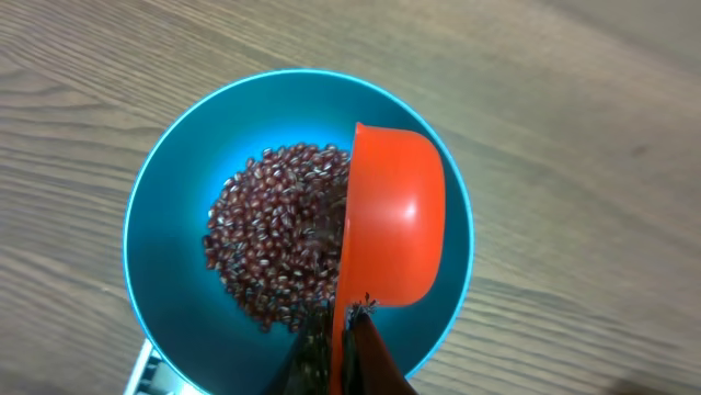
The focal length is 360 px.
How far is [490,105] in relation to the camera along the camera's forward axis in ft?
1.00

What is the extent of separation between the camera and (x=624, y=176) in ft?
1.01

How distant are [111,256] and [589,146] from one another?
1.301 feet

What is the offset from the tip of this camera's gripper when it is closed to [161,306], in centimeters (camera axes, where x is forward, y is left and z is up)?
(7.6, 9.0, -1.9)

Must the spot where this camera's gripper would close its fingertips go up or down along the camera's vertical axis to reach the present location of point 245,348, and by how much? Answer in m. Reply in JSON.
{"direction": "down", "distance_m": 0.051}

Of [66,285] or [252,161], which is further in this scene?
[66,285]

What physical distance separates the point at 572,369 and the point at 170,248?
1.004 feet

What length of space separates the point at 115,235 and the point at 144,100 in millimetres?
104

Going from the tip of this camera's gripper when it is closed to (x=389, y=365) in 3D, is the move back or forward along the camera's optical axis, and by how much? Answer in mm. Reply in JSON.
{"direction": "back", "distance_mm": 32}

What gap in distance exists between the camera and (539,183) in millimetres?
299

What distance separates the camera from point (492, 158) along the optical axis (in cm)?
29.7

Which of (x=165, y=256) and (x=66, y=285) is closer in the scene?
(x=165, y=256)

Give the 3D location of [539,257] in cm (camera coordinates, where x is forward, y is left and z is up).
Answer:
(28.9, -15.7, -5.0)

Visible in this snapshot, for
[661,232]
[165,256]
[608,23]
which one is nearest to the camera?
[165,256]

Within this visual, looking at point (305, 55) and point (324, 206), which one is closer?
point (324, 206)

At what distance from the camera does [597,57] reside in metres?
0.33

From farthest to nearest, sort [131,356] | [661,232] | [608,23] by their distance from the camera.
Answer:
[608,23]
[661,232]
[131,356]

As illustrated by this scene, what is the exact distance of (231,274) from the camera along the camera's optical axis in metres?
0.21

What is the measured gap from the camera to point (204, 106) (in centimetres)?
17.5

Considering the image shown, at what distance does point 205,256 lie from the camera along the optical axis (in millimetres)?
213

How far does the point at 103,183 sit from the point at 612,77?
1.444ft

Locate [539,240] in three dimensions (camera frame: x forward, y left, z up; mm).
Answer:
(291, -158, -37)

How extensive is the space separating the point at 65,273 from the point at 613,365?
0.42 m

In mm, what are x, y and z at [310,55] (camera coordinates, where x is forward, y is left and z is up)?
(294, 31, 116)

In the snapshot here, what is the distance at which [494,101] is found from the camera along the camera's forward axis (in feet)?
1.00

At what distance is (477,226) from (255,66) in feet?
0.72

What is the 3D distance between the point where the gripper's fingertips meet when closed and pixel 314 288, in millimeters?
126
